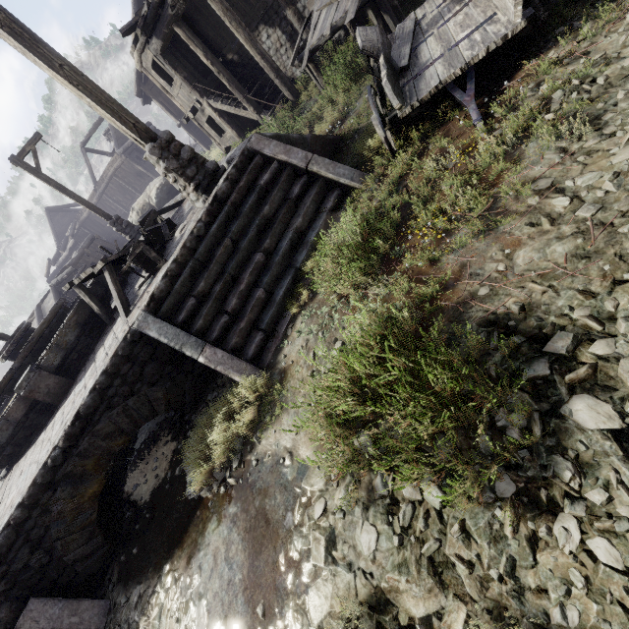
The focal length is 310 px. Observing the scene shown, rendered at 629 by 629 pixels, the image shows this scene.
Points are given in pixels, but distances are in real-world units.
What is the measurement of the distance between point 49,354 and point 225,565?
19.5 feet

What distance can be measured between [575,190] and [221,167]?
5542 millimetres

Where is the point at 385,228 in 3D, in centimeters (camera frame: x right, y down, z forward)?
(91, -110, 402)

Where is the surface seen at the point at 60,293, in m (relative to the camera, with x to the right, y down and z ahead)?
(-18.55, -1.54, 22.97)

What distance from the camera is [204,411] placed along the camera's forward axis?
4.85 meters

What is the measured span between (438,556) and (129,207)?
3700 centimetres

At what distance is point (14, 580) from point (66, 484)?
135 cm

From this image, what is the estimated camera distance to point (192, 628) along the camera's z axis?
3271 mm

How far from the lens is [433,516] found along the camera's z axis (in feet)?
7.38

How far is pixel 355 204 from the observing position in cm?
512

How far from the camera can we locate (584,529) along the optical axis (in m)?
1.72

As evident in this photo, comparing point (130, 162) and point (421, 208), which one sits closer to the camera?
point (421, 208)

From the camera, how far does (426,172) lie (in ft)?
13.7

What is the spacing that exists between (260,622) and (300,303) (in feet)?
11.8

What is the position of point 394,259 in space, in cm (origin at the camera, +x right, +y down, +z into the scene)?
(99, -67, 387)

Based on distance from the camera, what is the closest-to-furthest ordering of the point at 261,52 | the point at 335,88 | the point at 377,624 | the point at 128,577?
the point at 377,624 → the point at 128,577 → the point at 335,88 → the point at 261,52

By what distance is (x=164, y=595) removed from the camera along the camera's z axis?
3.81 m

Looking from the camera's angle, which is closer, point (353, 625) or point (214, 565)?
point (353, 625)

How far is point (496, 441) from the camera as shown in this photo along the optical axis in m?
2.02

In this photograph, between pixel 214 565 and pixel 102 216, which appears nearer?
pixel 214 565

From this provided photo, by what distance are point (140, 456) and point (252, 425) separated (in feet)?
12.2

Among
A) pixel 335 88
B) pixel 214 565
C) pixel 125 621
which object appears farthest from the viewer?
pixel 335 88

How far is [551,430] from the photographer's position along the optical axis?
2023 millimetres
